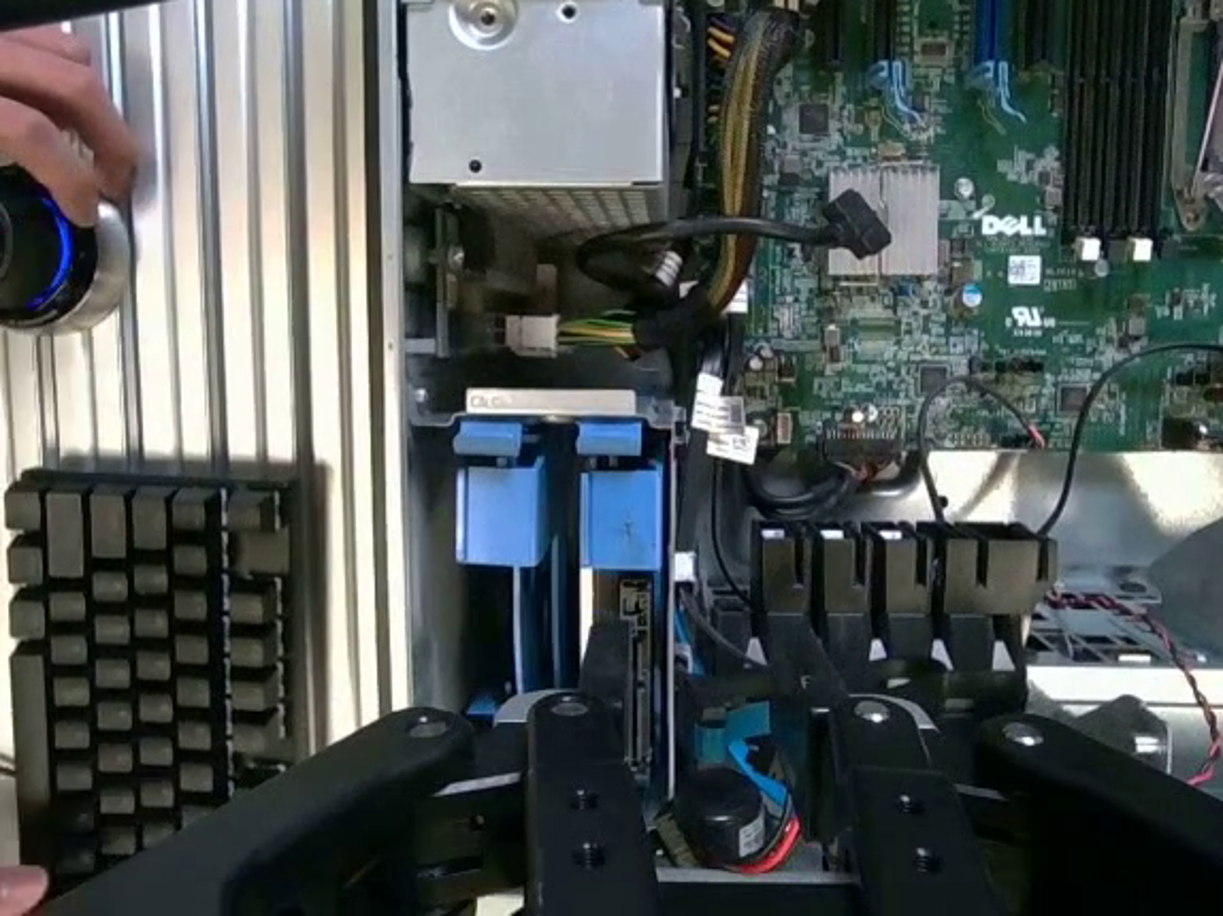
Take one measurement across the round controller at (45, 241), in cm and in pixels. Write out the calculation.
Real size ≈ 5.9 cm
Edges: (45, 190), (45, 331)
Size in pixels = 331 - 190 = 141 px
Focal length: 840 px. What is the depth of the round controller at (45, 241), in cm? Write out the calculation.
Distance from the camera = focal length × real size / size in pixels = 840 × 5.9 / 141 = 35.1 cm
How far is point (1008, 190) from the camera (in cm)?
34.3
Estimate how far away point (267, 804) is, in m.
0.086
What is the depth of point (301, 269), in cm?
37.7
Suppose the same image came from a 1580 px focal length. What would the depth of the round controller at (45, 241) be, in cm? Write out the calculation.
Distance from the camera = focal length × real size / size in pixels = 1580 × 5.9 / 141 = 66.1 cm
